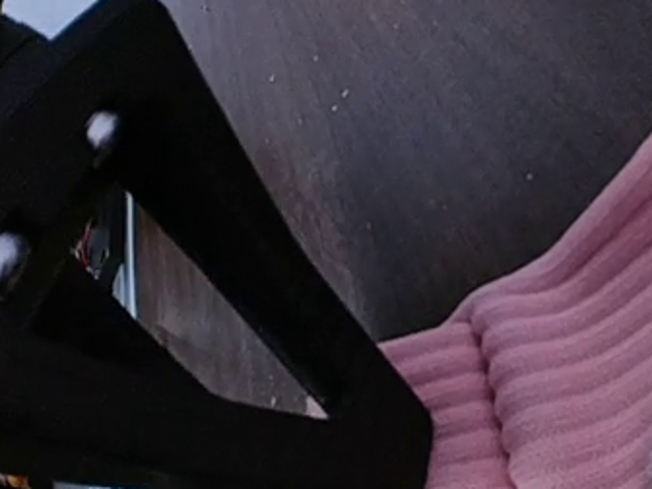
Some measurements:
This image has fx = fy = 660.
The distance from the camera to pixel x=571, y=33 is 11 centimeters.
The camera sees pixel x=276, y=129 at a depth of 21 centimeters.
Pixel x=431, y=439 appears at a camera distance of 9 centimeters.
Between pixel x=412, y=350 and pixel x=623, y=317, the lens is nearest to pixel x=623, y=317.
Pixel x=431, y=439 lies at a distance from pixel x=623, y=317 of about 3 centimeters.
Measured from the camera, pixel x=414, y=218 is 14 centimeters away.
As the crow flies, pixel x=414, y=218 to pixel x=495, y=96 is 3 centimeters.
